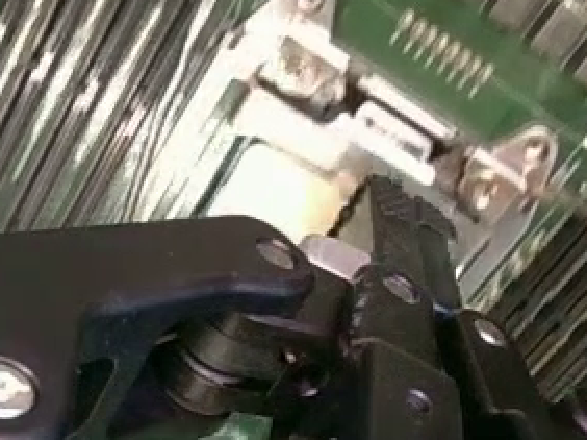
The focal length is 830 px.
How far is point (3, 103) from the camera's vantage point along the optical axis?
0.174 meters

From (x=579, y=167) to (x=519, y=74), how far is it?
0.025 meters

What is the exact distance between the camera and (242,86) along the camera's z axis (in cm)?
17.1

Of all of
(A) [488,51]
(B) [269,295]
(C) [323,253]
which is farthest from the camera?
(A) [488,51]

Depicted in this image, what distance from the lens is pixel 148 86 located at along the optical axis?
173 mm

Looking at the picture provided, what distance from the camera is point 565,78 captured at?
167mm

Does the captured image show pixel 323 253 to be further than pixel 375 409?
Yes

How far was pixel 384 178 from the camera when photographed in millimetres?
170

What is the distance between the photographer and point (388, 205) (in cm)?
15.8

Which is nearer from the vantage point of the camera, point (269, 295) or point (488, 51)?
point (269, 295)

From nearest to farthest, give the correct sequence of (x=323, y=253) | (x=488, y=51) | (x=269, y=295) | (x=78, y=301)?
(x=78, y=301) < (x=269, y=295) < (x=323, y=253) < (x=488, y=51)

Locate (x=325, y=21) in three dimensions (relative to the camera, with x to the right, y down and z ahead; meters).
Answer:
(0.007, -0.038, 0.165)

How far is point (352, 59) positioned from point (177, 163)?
0.141 feet

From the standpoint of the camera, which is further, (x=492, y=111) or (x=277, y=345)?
(x=492, y=111)

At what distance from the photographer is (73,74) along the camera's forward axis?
0.172 metres

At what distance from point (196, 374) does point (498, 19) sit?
93mm

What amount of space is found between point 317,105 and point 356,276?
2.08 inches

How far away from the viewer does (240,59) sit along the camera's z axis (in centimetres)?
16.9

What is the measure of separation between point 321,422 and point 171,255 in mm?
27

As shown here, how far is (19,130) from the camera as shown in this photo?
0.177 metres

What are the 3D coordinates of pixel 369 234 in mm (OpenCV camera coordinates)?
(14, 3, 146)

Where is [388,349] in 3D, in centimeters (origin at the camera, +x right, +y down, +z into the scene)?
(1.2, 1.6, 10.0)

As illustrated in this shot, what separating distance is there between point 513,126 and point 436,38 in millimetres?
25
